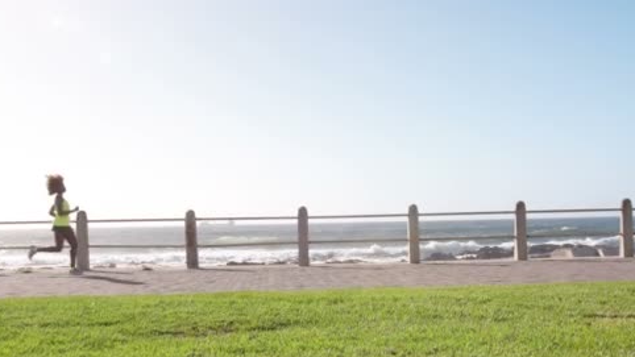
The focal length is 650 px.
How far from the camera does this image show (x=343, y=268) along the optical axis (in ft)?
41.8

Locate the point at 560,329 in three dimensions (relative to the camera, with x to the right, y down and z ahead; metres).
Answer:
(2.00, 1.25, 5.37)

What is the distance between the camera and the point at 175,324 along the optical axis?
580 centimetres

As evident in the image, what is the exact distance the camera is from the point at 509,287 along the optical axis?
8263mm

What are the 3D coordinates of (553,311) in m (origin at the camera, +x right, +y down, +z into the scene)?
(2.29, 1.29, 6.30)

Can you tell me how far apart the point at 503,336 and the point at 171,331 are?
278 centimetres

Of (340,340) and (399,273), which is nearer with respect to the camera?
(340,340)

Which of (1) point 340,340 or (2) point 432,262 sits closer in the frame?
(1) point 340,340

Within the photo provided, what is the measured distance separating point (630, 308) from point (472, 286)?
93.9 inches

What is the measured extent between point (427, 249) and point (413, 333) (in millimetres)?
36949

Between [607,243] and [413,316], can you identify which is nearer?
[413,316]

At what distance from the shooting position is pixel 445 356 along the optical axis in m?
4.54

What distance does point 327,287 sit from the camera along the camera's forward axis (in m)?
9.23

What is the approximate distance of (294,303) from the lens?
697 cm

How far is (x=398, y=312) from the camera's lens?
20.7 ft

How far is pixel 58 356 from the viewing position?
461 cm

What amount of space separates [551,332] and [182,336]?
3.03 meters

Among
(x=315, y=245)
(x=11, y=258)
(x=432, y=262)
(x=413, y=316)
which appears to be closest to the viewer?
(x=413, y=316)

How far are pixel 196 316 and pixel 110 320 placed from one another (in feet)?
2.65

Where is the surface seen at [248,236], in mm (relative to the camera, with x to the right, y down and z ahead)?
(-6817, 5725, 63536)

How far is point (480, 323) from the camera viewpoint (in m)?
5.74

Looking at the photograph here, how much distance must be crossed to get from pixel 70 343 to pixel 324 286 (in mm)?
4830

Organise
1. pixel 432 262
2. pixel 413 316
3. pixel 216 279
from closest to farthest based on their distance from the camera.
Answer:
pixel 413 316 < pixel 216 279 < pixel 432 262
